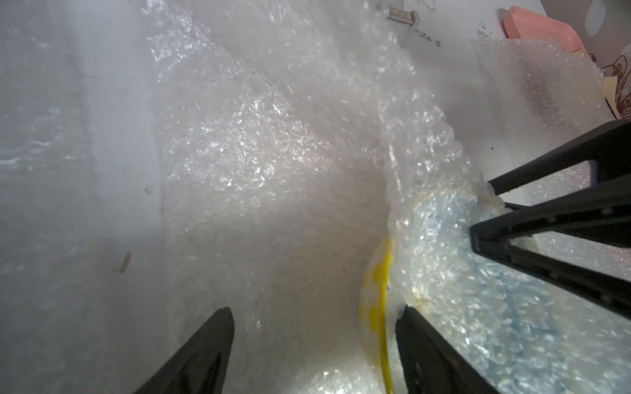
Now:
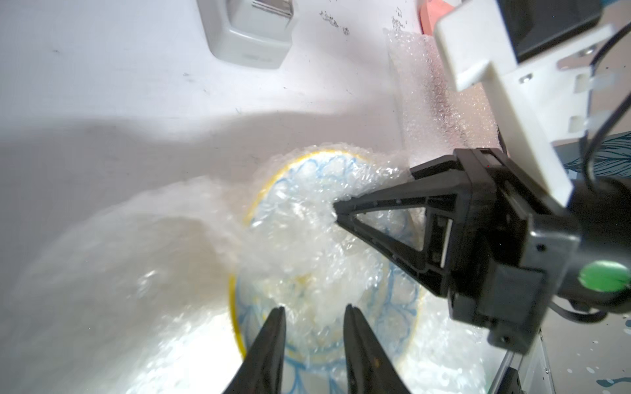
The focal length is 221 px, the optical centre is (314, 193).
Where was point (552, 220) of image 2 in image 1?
moved
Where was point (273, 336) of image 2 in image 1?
on the gripper
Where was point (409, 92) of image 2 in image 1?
[506, 91]
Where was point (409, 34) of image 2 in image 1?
[498, 40]
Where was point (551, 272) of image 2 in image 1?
out of view
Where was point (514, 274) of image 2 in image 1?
out of view
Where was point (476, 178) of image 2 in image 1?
moved
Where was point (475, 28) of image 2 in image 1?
out of view
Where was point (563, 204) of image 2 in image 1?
out of view
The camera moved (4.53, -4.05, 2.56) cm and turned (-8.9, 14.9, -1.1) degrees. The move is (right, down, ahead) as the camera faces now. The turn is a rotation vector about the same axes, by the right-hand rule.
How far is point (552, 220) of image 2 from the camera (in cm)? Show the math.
Same point in image 1: it moved, so can't triangulate
Depth by eye ~ 7.9 cm
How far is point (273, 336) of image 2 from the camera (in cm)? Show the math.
Same point in image 1: it moves with the camera, so can't triangulate
Depth by eye ~ 7.6 cm
